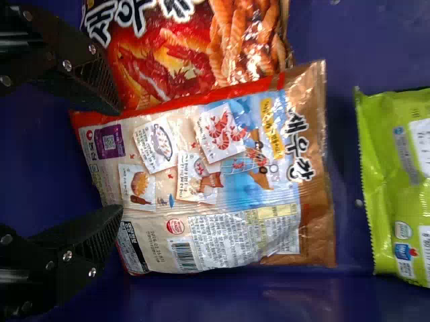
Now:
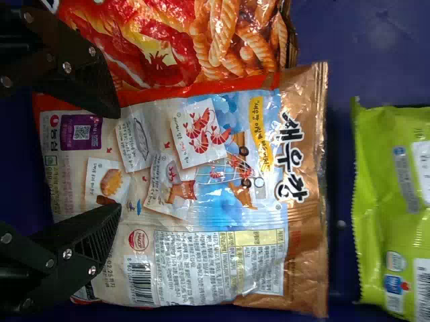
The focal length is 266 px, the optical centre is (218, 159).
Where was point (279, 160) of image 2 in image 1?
[288, 149]
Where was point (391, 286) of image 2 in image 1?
[401, 253]
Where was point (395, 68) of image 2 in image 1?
[400, 55]
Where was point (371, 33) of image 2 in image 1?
[374, 26]
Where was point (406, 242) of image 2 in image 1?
[411, 212]
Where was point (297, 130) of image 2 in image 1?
[302, 122]
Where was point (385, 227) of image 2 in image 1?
[392, 201]
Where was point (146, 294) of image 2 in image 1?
[190, 263]
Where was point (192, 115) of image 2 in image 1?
[213, 118]
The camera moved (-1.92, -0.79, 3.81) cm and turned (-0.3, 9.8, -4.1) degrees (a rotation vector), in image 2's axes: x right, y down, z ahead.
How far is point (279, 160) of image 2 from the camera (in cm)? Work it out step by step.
Match in image 1: (288, 149)
Lens distortion: small
Corrected for the turn = (288, 149) rotated by (0.3, -9.8, 4.1) degrees = (242, 151)
Shift in x = 242 - 279 = -37 px
Pixels from centre = 242 - 218 = 24 px
Depth = (focal length · move right - pixels from centre · move ahead) / shift = (266 · (-1.92) - 24 · 3.81) / (-37) = (-510.72 - 91.44) / (-37) = -602.16 / (-37) = 16.3 cm
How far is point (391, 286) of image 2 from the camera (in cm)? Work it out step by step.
Match in image 1: (401, 253)
Lens distortion: small
Corrected for the turn = (401, 253) rotated by (0.3, -9.8, 4.1) degrees = (334, 253)
Shift in x = 334 - 391 = -57 px
Pixels from centre = 334 - 218 = 116 px
Depth = (focal length · move right - pixels from centre · move ahead) / shift = (266 · (-1.92) - 116 · 3.81) / (-57) = (-510.72 - 441.96) / (-57) = -952.68 / (-57) = 16.7 cm
